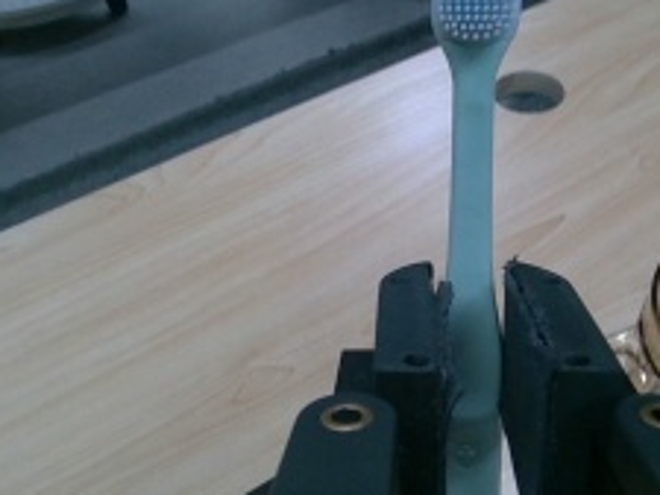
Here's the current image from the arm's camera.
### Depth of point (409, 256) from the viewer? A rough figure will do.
Around 34 centimeters.

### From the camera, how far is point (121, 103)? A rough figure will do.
I'd estimate 154 centimeters.

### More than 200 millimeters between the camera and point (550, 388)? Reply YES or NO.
NO.

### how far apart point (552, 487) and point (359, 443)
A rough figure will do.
Straight line: 3 centimeters.

